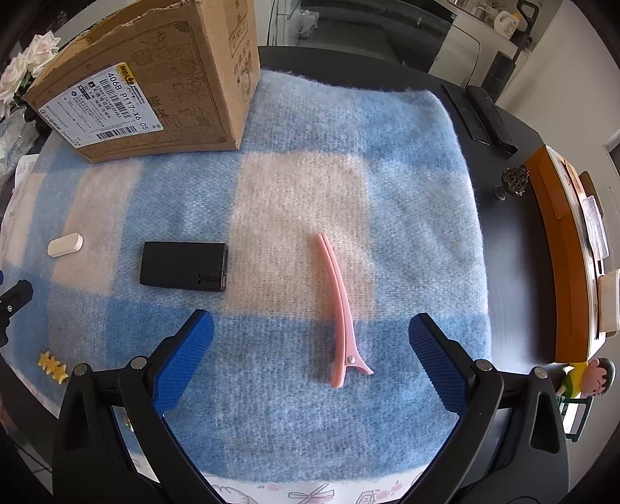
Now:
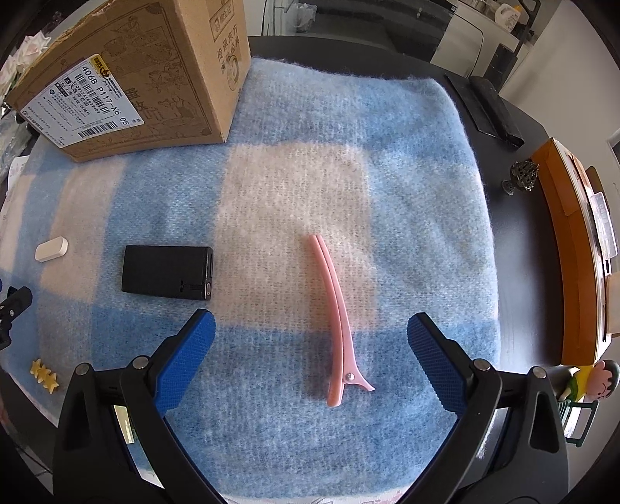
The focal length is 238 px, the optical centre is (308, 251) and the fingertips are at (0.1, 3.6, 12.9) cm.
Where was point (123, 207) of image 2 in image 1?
[140, 206]
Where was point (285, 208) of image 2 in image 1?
[294, 210]
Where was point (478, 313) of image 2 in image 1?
[468, 307]
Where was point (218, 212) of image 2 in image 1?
[233, 213]
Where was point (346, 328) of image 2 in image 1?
[347, 316]
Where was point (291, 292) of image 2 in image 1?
[298, 285]
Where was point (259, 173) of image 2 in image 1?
[270, 179]
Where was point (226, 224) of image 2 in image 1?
[240, 224]
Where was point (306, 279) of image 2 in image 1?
[312, 273]
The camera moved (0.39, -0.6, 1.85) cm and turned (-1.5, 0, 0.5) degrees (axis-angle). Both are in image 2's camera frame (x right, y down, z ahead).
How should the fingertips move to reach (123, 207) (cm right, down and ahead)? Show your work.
Match in image 1: (140, 206)
Lens distortion: too large to triangulate
Depth: about 14.6 cm
Right of the camera: about -15.0 cm
Down from the camera: about -3.5 cm
From the fingertips = (right, down, depth) - fingertips = (-15.0, -3.5, 14.6) - (0.1, 3.6, 12.9) = (-15.1, -7.1, 1.7) cm
Between the fingers? no
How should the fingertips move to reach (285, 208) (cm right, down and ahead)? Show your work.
Match in image 1: (294, 210)
Lens distortion: small
Without the rotation = (294, 210) rotated by (1.5, 0, -0.5) degrees = (294, 204)
Shift in x = 294 - 285 = 9 px, too small to triangulate
Depth: about 15.1 cm
Right of the camera = (x - centre x) * depth / focal length = (285 - 308) * 15.1 / 238 = -1.5 cm
Down from the camera = (y - centre y) * depth / focal length = (208 - 251) * 15.1 / 238 = -2.7 cm
From the fingertips = (right, down, depth) - fingertips = (-1.5, -2.7, 15.1) - (0.1, 3.6, 12.9) = (-1.6, -6.3, 2.2) cm
Between the fingers? no
